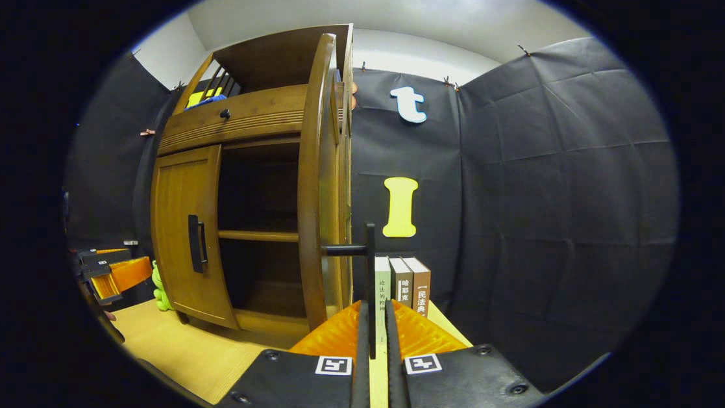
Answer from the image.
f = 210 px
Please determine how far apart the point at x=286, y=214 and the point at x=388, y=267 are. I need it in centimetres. 42.0 centimetres
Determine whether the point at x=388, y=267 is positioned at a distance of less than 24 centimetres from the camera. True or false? false
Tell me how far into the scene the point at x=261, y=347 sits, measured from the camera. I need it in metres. 0.407 metres
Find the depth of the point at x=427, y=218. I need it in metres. 1.054 metres
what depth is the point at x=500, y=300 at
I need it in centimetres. 72.2 centimetres
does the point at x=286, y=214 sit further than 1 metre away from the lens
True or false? false
